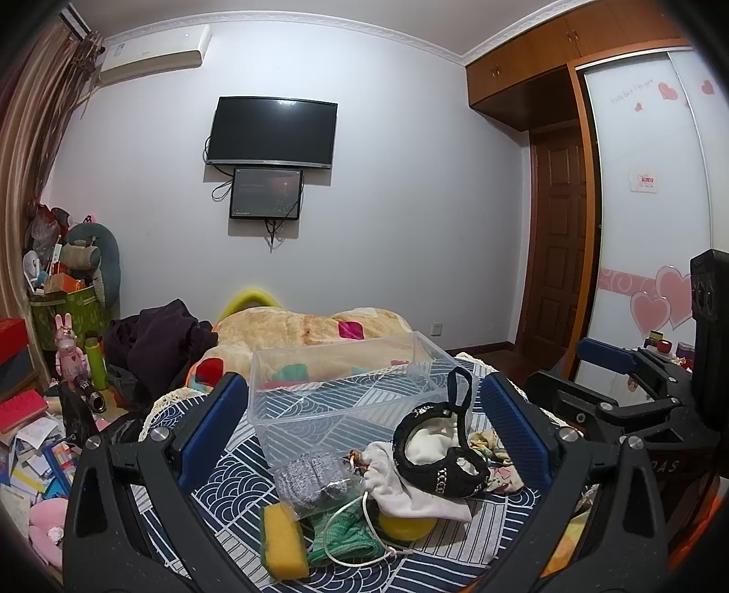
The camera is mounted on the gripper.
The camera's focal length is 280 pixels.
> Estimate depth: the point at column 561, row 289. Give it in m. Tell me briefly.
Around 1.81 m.
> which is nearer, the point at column 507, row 370 or the point at column 255, row 243
Tell me briefly.
Looks like the point at column 255, row 243.
> Which lies at a shorter distance from the camera: the point at column 478, row 178 or the point at column 591, row 220? Tell me briefly.
Looks like the point at column 591, row 220.
> Can you tell how far the point at column 448, row 189 is from the camera, in m? Tell me briefly.
Roughly 1.87 m from the viewpoint.
> I need to know: is the point at column 465, row 243 over 4.3 m from the camera? (Y/N)
N.
